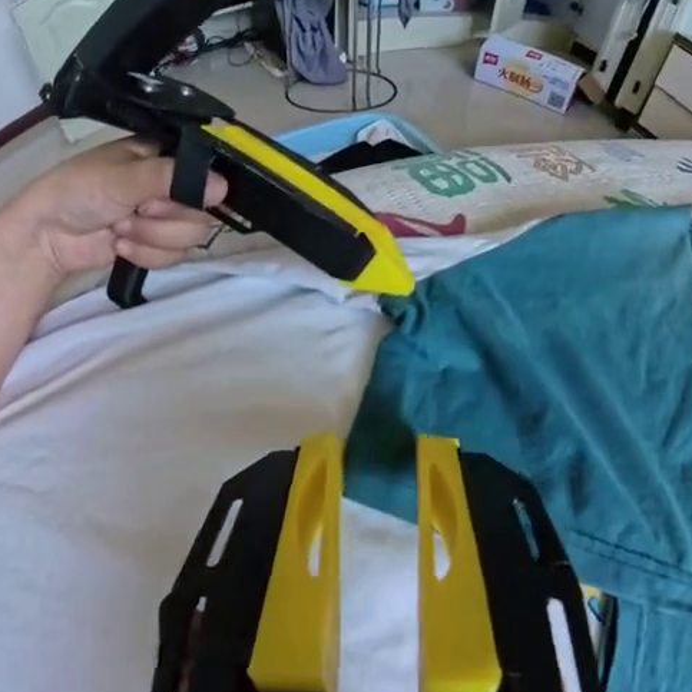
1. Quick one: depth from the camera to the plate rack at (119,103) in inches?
I can't find the plate rack in this picture.
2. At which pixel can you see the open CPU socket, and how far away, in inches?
I don't see an open CPU socket.
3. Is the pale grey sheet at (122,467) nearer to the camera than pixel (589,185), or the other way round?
the pale grey sheet at (122,467)
